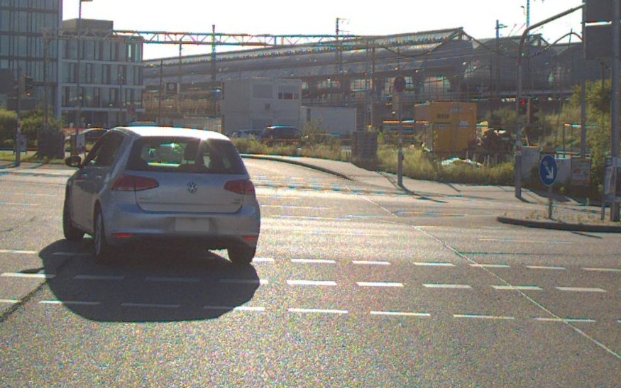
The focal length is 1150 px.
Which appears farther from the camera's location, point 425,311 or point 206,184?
point 206,184

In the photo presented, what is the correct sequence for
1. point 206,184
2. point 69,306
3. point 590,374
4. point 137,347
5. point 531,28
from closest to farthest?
point 590,374
point 137,347
point 69,306
point 206,184
point 531,28

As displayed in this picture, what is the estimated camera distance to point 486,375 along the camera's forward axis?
7.15m

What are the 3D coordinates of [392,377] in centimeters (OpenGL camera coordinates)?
(50, -107, -710)

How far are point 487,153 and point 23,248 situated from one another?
4066 cm

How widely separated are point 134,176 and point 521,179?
30257 mm

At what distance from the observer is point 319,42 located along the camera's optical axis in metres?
51.4

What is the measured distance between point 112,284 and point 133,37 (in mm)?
40611

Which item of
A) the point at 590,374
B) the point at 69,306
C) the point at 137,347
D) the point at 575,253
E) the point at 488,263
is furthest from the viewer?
the point at 575,253

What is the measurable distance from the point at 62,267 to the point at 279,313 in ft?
11.4

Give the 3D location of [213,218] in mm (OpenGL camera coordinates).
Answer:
(-972, -227, -11664)

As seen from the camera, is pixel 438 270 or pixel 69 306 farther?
pixel 438 270

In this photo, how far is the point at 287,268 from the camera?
12.5 meters

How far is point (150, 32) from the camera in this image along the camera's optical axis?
50507 mm

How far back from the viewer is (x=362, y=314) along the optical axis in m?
9.62

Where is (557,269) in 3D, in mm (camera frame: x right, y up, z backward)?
(2865, -837, -13316)

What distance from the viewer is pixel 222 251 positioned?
12.0m

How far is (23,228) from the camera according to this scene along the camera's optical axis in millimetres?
16335

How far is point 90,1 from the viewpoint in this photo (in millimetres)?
52235

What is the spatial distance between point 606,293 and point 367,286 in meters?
2.36

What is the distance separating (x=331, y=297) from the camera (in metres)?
10.4

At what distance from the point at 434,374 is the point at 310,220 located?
505 inches

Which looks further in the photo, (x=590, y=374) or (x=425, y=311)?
(x=425, y=311)
